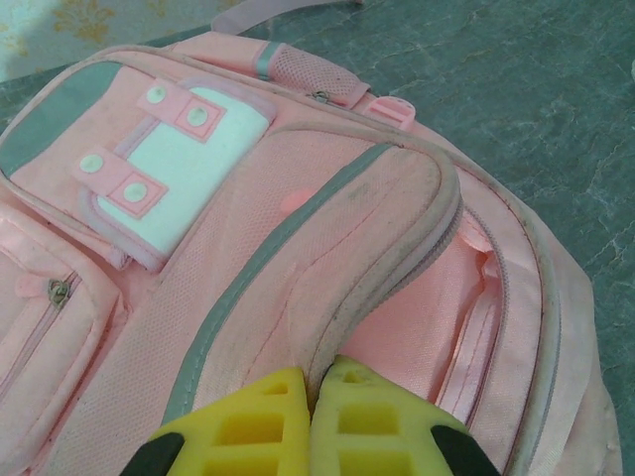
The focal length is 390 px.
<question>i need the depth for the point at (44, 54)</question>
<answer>40 centimeters.</answer>
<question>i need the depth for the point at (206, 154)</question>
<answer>22 centimeters.</answer>
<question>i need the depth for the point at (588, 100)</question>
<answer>34 centimeters.</answer>
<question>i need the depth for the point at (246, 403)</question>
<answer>7 centimeters.</answer>
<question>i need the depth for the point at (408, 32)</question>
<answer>38 centimeters.</answer>
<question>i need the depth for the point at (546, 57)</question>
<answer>36 centimeters.</answer>
